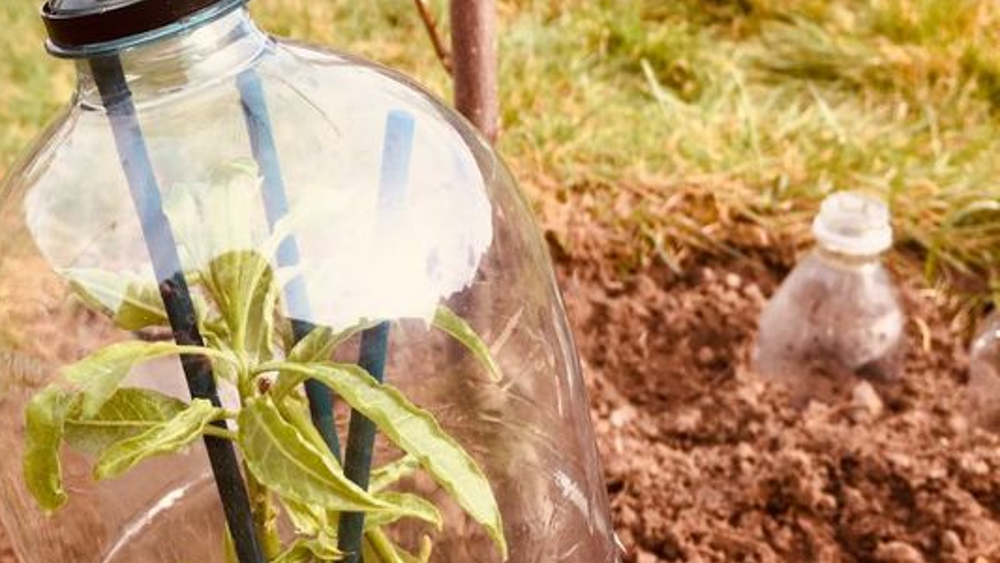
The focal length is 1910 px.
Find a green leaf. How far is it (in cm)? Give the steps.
Location: (415, 440)
Endpoints: (272, 365), (507, 548)
Size in pixels = √((507 − 272)² + (548 − 365)²) = 298 px
Real size ≈ 6.8 cm
Distance = focal length × real size / size in pixels = 1910 × 6.8 / 298 = 43.6 cm
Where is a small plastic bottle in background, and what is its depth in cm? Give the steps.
Location: (835, 306)
Endpoints: (809, 396), (867, 196)
Size in pixels = √((867 − 809)² + (396 − 196)²) = 208 px
Real size ≈ 9.0 cm
Distance = focal length × real size / size in pixels = 1910 × 9.0 / 208 = 82.6 cm
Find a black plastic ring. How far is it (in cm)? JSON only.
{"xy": [143, 10], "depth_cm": 45.6}
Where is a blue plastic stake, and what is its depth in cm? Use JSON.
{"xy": [357, 421], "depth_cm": 46.9}
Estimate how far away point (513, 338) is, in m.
0.629
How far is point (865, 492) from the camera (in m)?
0.749
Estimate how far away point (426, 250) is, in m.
0.562
